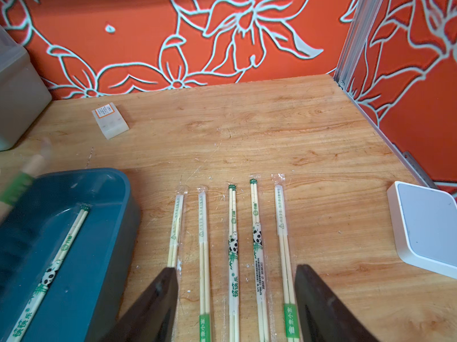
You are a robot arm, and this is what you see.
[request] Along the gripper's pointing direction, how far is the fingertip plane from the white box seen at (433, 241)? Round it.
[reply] Looking down the gripper's axis, the fingertips are behind the white box seen at (433, 241) by 11cm.
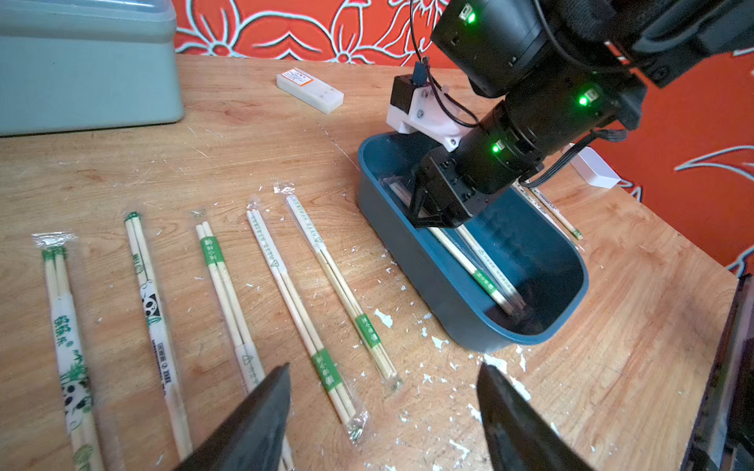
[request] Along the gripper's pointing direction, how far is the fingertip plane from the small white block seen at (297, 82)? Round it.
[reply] Looking down the gripper's axis, the fingertips are behind the small white block seen at (297, 82) by 40cm.
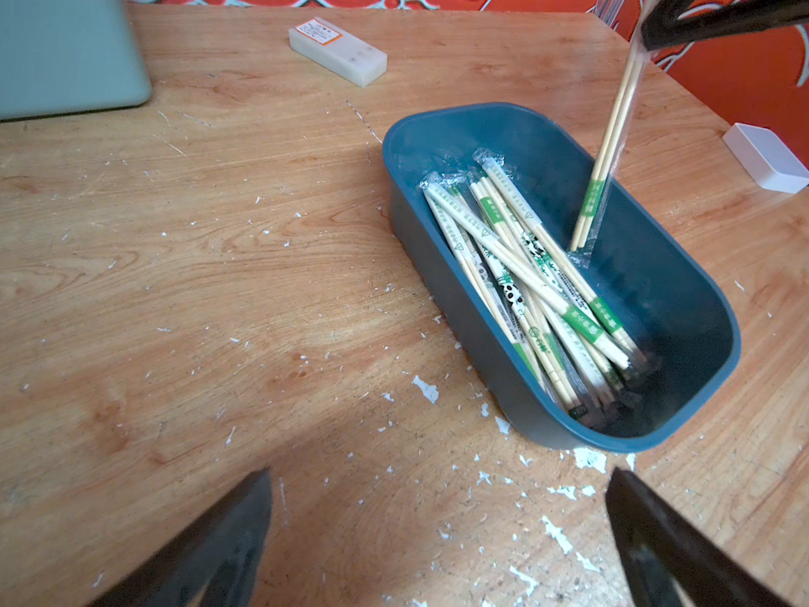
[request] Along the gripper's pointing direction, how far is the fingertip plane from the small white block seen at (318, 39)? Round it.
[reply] Looking down the gripper's axis, the fingertips are behind the small white block seen at (318, 39) by 38cm.
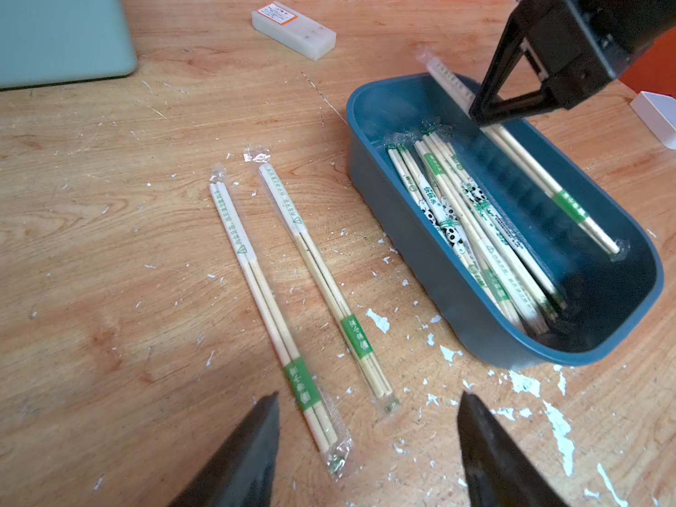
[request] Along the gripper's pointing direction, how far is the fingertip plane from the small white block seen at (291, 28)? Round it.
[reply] Looking down the gripper's axis, the fingertips are behind the small white block seen at (291, 28) by 39cm.
